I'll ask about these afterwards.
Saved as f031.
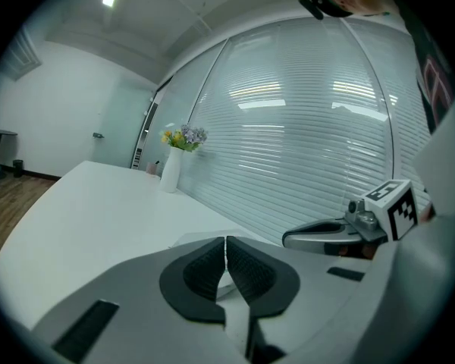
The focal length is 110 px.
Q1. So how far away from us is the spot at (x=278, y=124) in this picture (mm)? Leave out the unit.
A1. 438

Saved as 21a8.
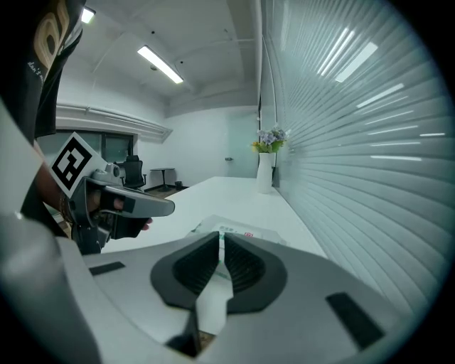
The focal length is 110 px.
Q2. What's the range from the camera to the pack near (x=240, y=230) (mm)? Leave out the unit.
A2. 209

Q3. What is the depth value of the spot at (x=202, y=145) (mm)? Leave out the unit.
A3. 3230

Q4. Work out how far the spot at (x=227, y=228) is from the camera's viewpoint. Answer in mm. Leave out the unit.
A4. 217

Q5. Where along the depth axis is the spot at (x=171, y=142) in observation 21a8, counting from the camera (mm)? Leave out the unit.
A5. 3529

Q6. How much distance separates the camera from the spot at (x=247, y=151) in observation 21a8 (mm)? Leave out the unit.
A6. 2932

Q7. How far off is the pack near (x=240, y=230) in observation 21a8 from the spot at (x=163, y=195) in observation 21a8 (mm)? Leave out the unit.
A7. 3235

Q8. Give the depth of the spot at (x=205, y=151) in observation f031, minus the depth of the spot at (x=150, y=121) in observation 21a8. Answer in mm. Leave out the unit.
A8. -1881

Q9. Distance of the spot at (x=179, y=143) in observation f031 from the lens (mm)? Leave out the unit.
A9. 555

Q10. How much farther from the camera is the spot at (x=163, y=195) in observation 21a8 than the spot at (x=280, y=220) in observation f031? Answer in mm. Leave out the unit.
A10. 2513

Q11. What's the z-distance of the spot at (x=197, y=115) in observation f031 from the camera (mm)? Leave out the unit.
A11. 774

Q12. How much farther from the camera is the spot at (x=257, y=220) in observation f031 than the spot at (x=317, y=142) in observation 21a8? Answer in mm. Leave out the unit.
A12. 158

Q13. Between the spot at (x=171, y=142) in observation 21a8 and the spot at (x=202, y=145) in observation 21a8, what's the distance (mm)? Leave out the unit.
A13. 1323

